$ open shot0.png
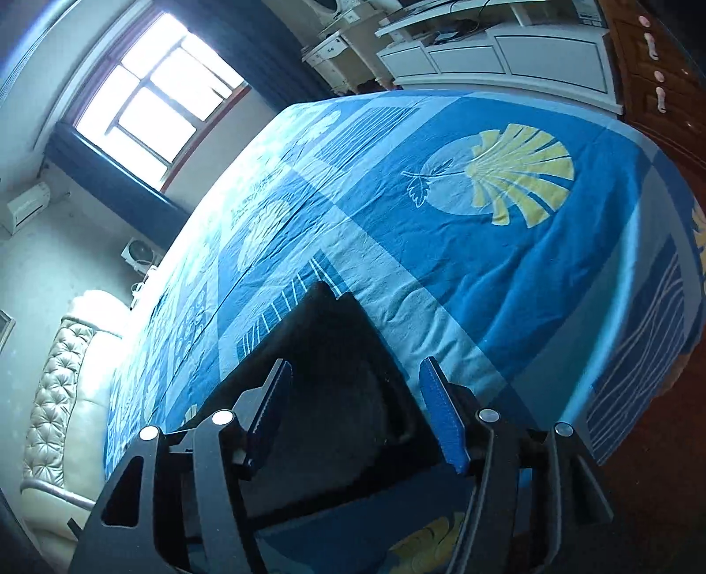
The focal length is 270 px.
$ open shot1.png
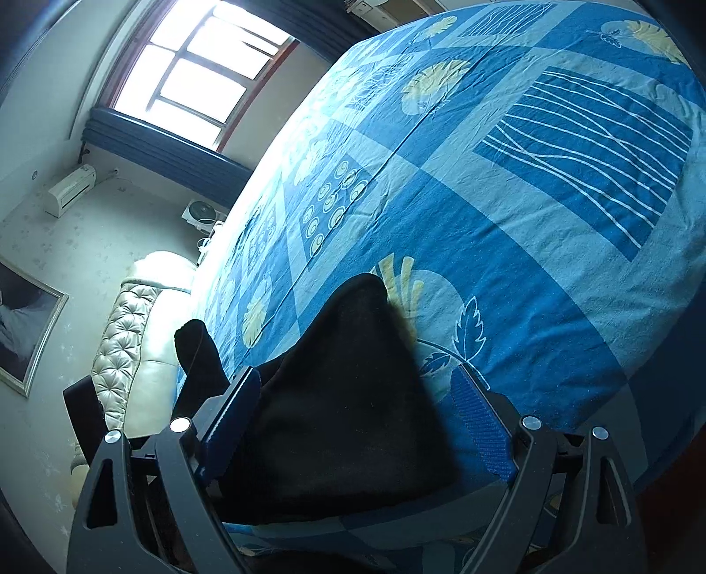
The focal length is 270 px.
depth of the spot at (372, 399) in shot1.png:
0.166 metres
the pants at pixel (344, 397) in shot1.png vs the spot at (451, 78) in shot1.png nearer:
the pants at pixel (344, 397) in shot1.png
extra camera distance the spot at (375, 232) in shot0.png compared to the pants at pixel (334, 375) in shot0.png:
0.050 metres
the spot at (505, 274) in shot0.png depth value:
0.141 metres
